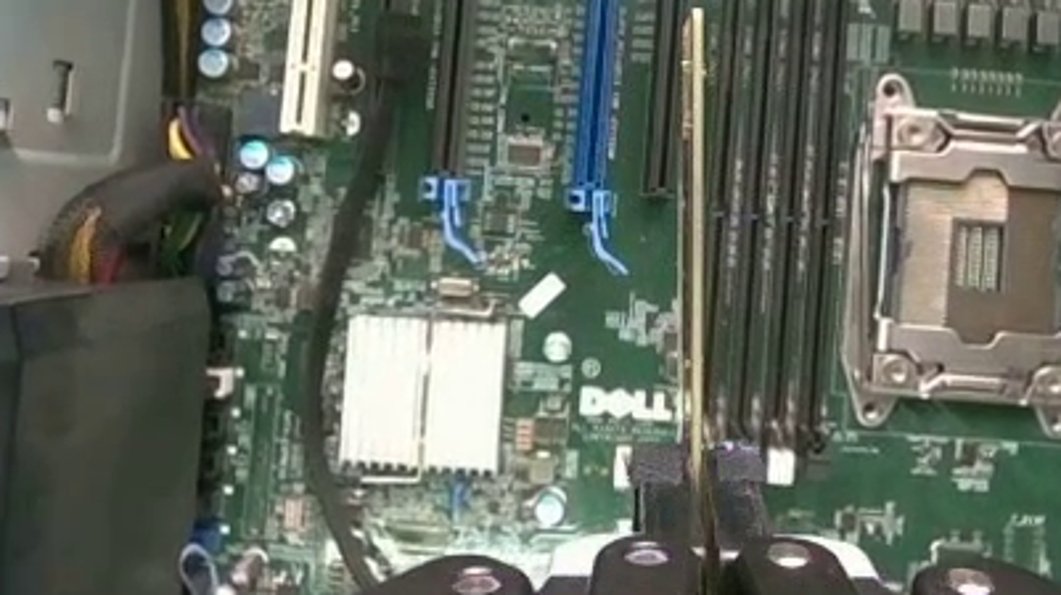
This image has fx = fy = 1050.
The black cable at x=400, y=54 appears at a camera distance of 11.0 inches.
